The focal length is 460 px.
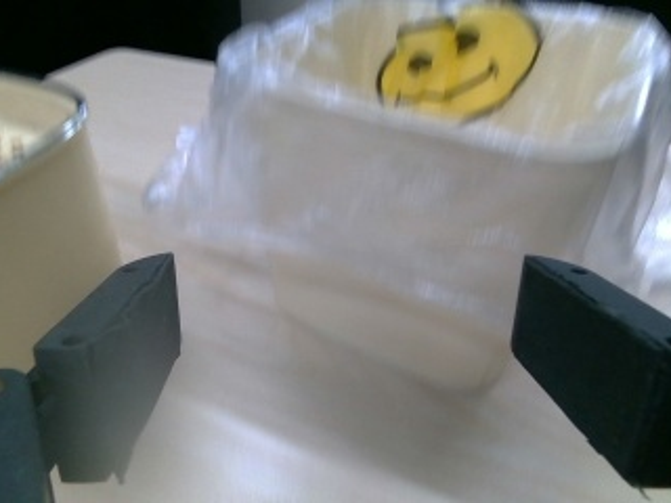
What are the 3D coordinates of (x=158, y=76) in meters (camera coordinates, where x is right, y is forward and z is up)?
(-0.227, 0.566, 0.224)

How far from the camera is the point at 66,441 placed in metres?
0.063

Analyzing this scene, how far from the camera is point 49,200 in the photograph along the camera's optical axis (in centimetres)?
18.2

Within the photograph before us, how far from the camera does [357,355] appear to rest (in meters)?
0.257

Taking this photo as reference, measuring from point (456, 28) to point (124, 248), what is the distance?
0.262m

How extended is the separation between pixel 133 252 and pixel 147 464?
0.525 feet

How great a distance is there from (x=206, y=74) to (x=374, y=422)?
0.501 m

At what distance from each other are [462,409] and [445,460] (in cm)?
2.9

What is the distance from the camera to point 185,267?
30.7 centimetres

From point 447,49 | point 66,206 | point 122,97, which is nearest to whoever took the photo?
point 66,206

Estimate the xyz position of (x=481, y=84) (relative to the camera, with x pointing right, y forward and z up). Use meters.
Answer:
(0.087, 0.279, 0.100)

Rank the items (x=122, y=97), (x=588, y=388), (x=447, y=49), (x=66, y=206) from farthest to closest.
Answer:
1. (x=122, y=97)
2. (x=447, y=49)
3. (x=66, y=206)
4. (x=588, y=388)

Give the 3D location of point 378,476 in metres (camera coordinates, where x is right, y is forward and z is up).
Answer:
(0.019, 0.208, -0.102)

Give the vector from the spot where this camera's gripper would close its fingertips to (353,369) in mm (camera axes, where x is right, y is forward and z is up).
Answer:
(8, 137, -58)

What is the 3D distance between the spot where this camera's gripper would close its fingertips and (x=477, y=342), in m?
0.136

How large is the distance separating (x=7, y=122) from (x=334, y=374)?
0.222 metres

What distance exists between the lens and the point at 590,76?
0.247 m

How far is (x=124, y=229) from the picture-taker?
338 millimetres

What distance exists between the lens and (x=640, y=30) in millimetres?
229

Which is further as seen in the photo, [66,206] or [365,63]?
[365,63]

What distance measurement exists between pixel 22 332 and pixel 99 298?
15.8 cm

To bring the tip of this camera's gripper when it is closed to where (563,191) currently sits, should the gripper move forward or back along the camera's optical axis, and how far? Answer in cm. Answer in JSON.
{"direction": "forward", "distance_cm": 4.8}

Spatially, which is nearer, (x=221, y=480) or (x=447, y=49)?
(x=221, y=480)

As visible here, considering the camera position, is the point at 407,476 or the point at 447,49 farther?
the point at 447,49

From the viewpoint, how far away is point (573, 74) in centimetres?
25.1

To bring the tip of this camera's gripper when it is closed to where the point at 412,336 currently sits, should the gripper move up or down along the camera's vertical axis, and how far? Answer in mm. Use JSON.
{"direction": "down", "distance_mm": 38}

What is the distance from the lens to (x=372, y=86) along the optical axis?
0.301 metres
